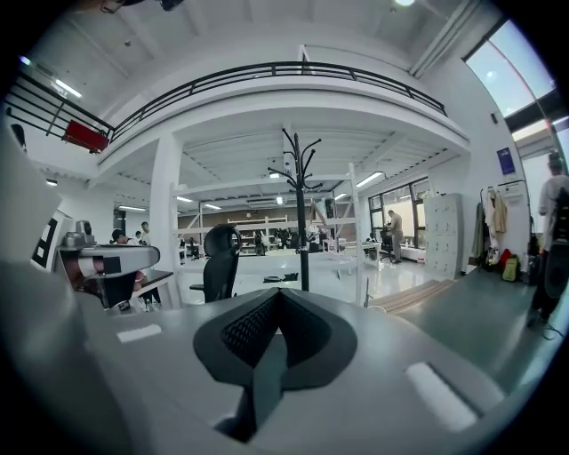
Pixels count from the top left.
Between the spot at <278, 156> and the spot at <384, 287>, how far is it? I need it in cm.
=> approximately 344.4 centimeters
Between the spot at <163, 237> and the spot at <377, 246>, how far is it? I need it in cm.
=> approximately 459.5 centimeters
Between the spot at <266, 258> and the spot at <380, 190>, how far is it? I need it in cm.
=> approximately 473.7 centimeters
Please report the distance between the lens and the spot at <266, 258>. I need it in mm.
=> approximately 1698 millimeters
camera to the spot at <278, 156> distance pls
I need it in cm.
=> approximately 262.0 centimeters
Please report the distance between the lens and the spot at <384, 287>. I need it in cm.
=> approximately 217.5 centimeters
